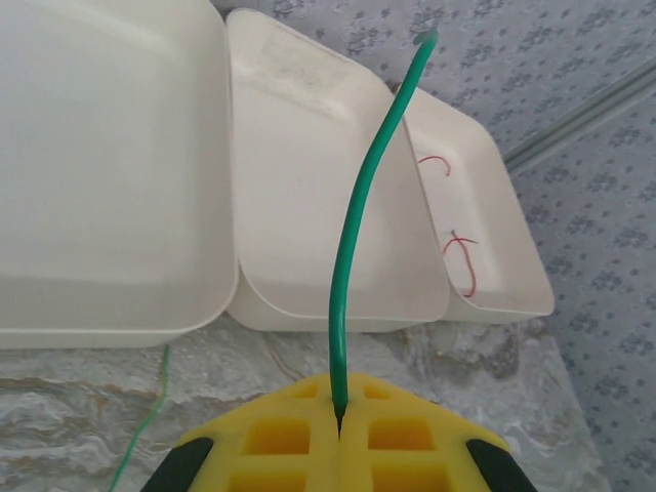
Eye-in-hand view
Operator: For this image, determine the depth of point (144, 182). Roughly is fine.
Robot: around 37 centimetres
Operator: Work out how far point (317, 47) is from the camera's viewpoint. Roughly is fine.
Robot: around 51 centimetres
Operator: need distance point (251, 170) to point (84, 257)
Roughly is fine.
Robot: around 20 centimetres
